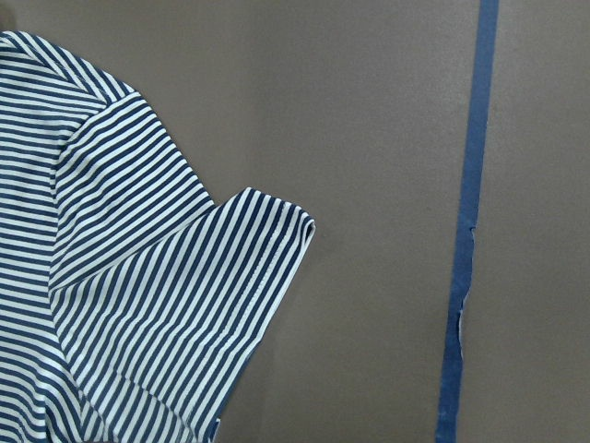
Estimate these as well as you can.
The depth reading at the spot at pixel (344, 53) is 25.8 cm.
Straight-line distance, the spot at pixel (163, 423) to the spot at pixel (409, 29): 26.6 cm.
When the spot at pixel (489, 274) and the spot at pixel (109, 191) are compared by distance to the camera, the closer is the spot at pixel (489, 274).
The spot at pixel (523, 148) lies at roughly 23.2 cm from the camera.
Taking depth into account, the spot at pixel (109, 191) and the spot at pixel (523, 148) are 24.0 cm apart.
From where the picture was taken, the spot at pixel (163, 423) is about 23.5 cm away.
